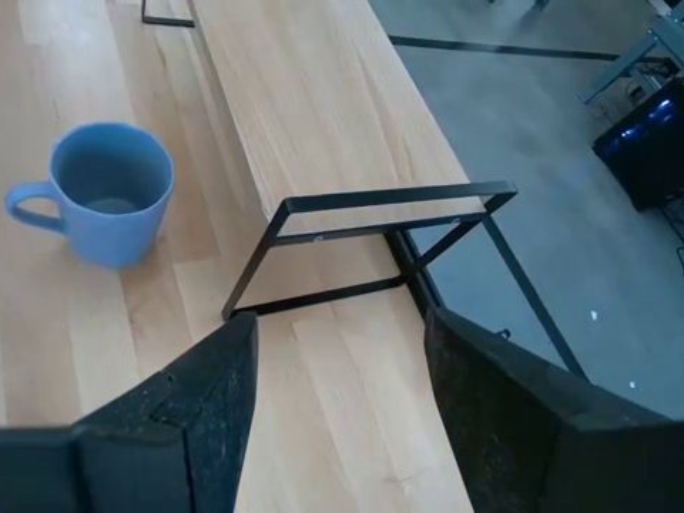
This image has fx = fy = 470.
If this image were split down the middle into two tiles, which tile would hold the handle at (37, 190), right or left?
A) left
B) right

A

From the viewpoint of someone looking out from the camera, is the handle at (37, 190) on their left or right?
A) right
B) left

B

